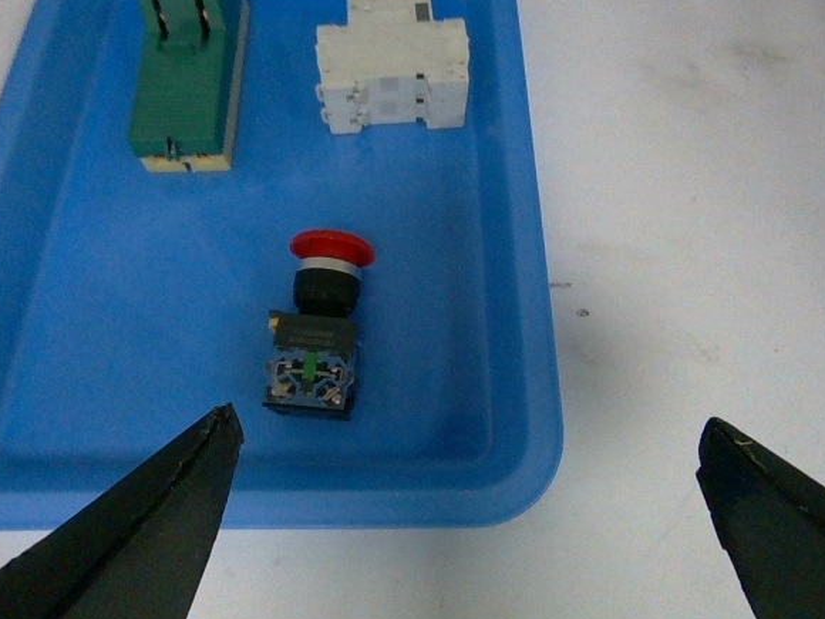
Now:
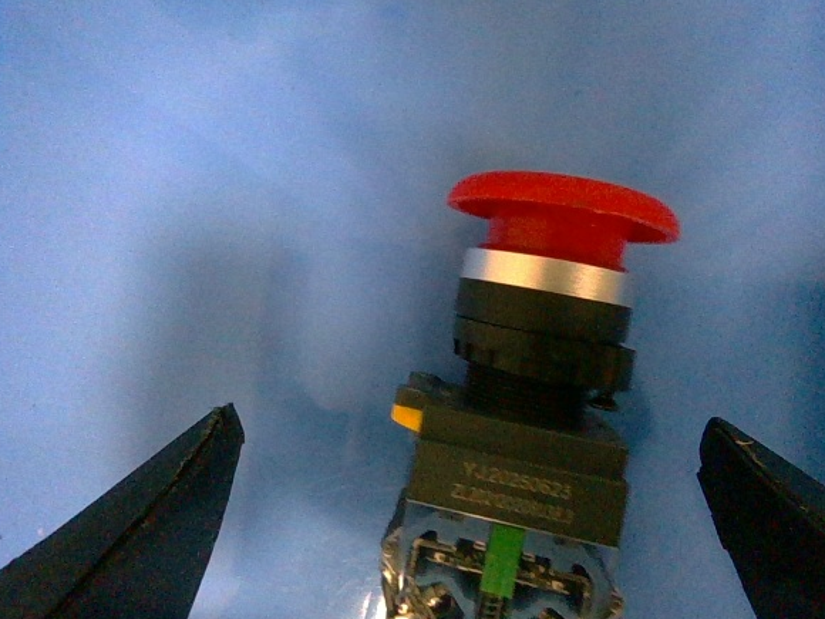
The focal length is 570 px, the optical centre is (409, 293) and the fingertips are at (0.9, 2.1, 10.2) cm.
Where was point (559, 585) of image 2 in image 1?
[331, 371]
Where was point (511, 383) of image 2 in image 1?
[313, 305]
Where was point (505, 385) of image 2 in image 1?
[311, 306]
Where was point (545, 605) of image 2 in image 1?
[326, 379]
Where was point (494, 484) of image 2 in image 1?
[305, 335]
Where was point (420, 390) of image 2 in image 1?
[277, 312]
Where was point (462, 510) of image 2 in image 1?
[294, 346]
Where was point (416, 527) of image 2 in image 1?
[277, 357]
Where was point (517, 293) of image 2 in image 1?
[313, 270]
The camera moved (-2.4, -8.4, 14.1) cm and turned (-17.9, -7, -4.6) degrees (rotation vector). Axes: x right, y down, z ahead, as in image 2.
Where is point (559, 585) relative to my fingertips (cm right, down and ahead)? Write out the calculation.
Match in image 1: (331, 371)
Lens distortion: small
Corrected for the turn = (331, 371) rotated by (17.9, 7, 4.6) degrees = (403, 188)
Disparity in y = 188 − 585 = -397 px
Pixels from centre = 188 − 293 = -105 px
Depth = (focal length × move down − pixels from centre × move ahead) ÷ disparity = (570 × (-8.4) − (-105) × 14.1) ÷ (-397) = (-4788 − (-1480.5)) ÷ (-397) = -3307.5 ÷ (-397) = 8.3 cm
Right of the camera = (x − centre x) × depth ÷ focal length = (559 − 409) × 8.3 ÷ 570 = 2.2 cm
Down from the camera = (y − centre y) × depth ÷ focal length = (585 − 293) × 8.3 ÷ 570 = 4.3 cm
From the fingertips = (right, down, depth) − fingertips = (2.2, 4.3, 8.3) − (0.9, 2.1, 10.2) = (1.3, 2.2, -1.9) cm
Between the fingers? maybe
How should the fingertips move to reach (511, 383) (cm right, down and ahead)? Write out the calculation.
Match in image 1: (313, 305)
Lens distortion: small
Corrected for the turn = (313, 305) rotated by (17.9, 7, 4.6) degrees = (388, 118)
Disparity in y = 118 − 383 = -265 px
Pixels from centre = 118 − 293 = -175 px
Depth = (focal length × move down − pixels from centre × move ahead) ÷ disparity = (570 × (-8.4) − (-175) × 14.1) ÷ (-265) = (-4788 − (-2467.5)) ÷ (-265) = -2320.5 ÷ (-265) = 8.8 cm
Right of the camera = (x − centre x) × depth ÷ focal length = (511 − 409) × 8.8 ÷ 570 = 1.6 cm
Down from the camera = (y − centre y) × depth ÷ focal length = (383 − 293) × 8.8 ÷ 570 = 1.4 cm
From the fingertips = (right, down, depth) − fingertips = (1.6, 1.4, 8.8) − (0.9, 2.1, 10.2) = (0.7, -0.7, -1.4) cm
Between the fingers? maybe
